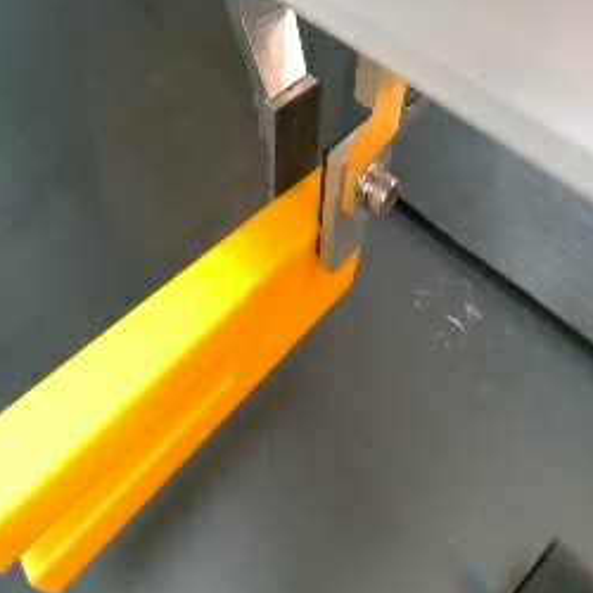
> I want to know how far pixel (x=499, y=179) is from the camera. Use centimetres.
25.6
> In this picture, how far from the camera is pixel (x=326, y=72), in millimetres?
298
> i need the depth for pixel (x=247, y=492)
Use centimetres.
18.9
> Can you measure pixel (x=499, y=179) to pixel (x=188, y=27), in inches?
8.6
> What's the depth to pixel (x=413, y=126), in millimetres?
284
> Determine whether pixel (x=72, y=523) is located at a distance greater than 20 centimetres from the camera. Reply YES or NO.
NO
